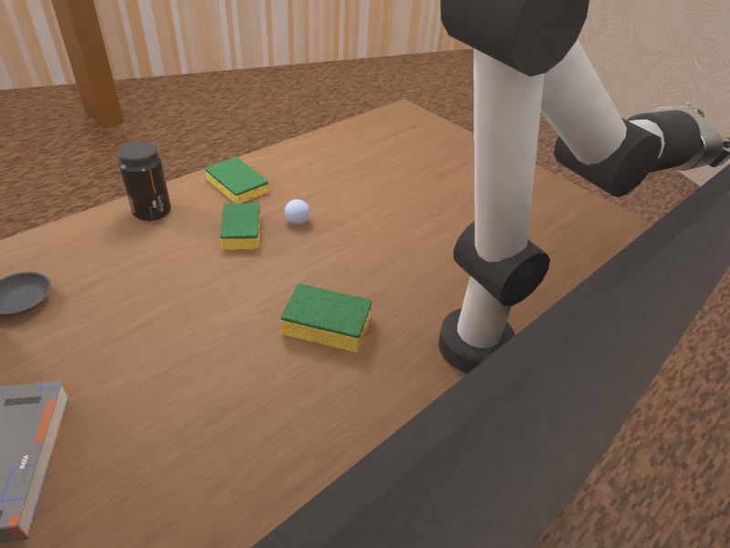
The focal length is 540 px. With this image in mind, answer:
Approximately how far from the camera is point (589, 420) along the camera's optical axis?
72.8 cm

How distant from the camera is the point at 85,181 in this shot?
8.116 ft

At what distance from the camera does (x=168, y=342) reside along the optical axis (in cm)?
71.9

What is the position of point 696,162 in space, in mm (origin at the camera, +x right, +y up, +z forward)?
(410, 138, 671)

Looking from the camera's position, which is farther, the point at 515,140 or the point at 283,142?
the point at 283,142

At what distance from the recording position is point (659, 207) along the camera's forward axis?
2.596 m

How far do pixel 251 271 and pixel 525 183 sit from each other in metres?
0.462

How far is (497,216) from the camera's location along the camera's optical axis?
1.791 ft

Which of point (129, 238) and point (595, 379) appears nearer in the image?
point (595, 379)

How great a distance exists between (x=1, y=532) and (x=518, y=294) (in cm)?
57.5

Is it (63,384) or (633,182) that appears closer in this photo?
(633,182)

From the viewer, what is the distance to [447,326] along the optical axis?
724 mm

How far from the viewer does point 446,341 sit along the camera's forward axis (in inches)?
27.86

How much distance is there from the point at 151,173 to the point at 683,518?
61.72 inches

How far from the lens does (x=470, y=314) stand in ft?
2.213

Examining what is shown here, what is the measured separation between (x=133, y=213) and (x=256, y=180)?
215mm

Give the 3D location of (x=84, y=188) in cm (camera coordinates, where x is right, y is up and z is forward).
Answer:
(-125.6, 38.2, 243.1)
